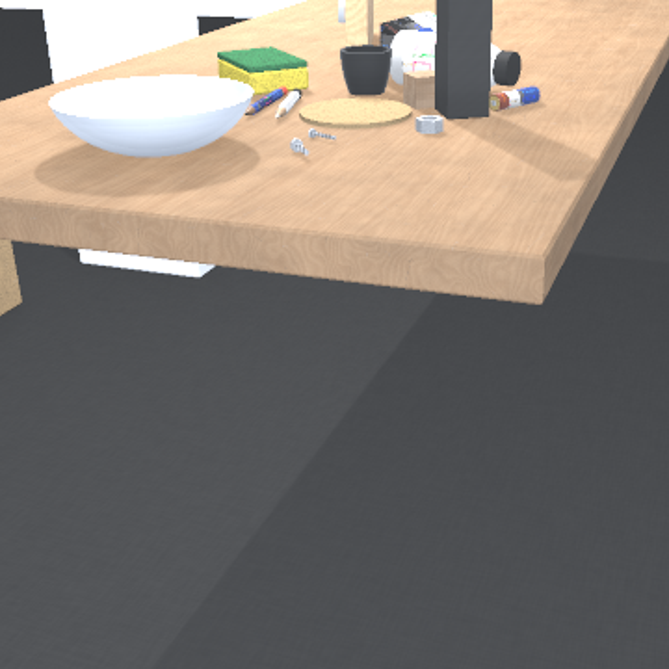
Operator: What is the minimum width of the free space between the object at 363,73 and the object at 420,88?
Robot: 3.6 centimetres
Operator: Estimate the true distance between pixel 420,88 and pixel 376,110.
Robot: 4.6 centimetres
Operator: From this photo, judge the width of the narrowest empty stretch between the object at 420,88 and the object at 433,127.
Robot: 6.4 centimetres
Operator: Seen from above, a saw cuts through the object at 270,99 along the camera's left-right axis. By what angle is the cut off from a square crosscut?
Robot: 18°
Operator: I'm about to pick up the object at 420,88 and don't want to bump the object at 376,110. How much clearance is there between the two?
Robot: 0.7 centimetres
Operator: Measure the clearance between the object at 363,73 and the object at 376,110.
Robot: 2.4 centimetres
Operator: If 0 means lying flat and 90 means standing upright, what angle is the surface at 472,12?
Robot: 90°
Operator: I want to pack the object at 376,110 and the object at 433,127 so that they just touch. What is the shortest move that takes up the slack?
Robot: 2.6 centimetres
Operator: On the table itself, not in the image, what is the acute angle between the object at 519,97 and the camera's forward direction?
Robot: 54°
